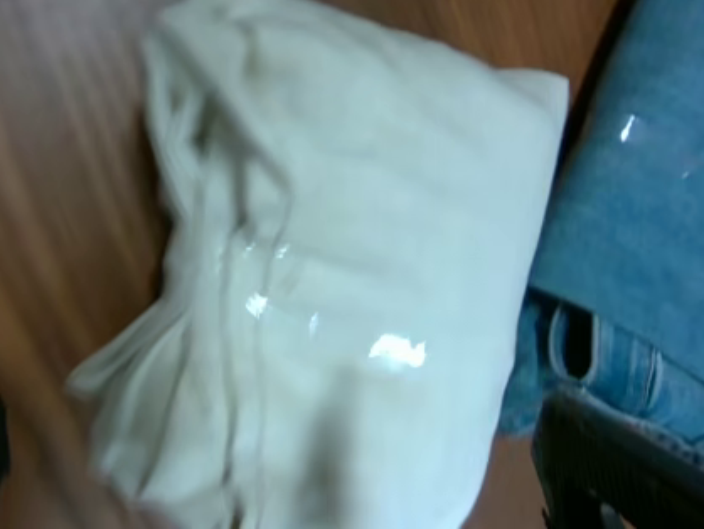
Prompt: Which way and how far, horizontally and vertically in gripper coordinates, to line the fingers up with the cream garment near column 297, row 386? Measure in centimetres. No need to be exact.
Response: Right: 1 centimeter; down: 5 centimeters.

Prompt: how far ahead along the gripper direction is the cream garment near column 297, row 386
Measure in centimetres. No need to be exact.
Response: 6 centimeters.

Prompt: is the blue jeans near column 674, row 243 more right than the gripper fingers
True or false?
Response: True.

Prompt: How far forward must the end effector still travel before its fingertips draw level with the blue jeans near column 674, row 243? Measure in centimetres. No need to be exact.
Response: 15 centimeters.

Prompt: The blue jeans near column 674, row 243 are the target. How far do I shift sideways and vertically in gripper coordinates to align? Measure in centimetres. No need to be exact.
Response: The gripper should go 19 centimeters right and 5 centimeters down.

